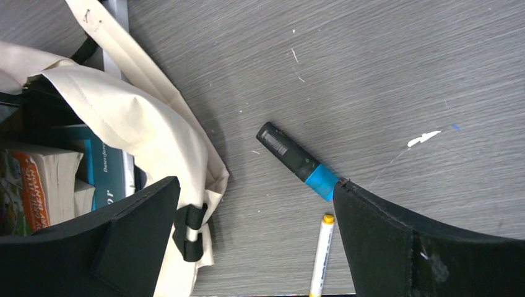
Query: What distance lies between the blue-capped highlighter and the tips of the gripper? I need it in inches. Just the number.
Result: 5.4
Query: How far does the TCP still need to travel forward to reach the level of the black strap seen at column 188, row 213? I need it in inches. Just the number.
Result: 2.0
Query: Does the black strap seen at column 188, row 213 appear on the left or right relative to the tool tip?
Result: left
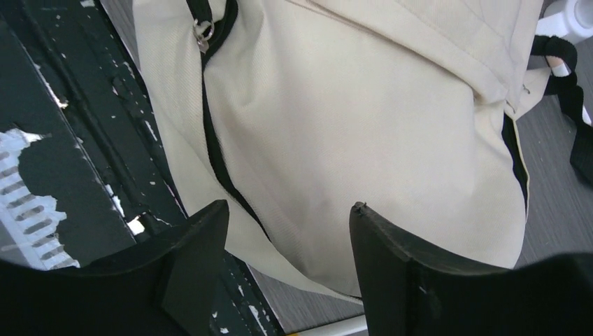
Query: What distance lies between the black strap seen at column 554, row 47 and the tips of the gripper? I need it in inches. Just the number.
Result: 13.6
